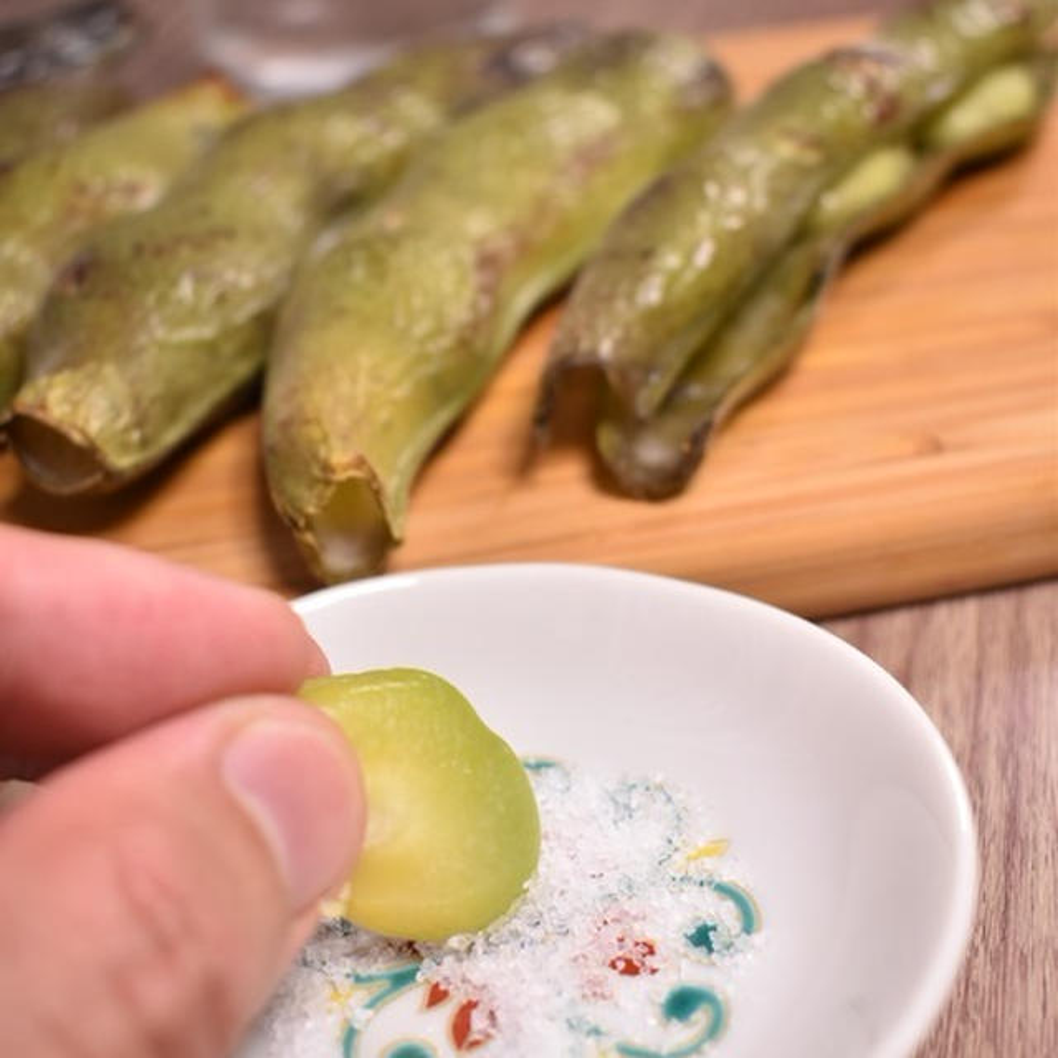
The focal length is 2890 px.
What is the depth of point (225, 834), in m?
0.25
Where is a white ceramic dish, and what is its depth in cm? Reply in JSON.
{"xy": [728, 744], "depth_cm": 31.4}
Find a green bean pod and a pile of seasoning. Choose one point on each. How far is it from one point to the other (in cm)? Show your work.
Green bean pod: pixel (458, 281), depth: about 40.1 cm
Pile of seasoning: pixel (552, 954), depth: about 28.9 cm
Offset across the image: about 7.8 cm
Depth offset = 40.1 - 28.9 = 11.2 cm
Distance = sqrt(offset across the image^2 + depth offset^2) = sqrt(7.8^2 + 11.2^2) = 13.6 cm
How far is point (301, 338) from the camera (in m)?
0.39
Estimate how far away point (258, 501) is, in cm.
39.3
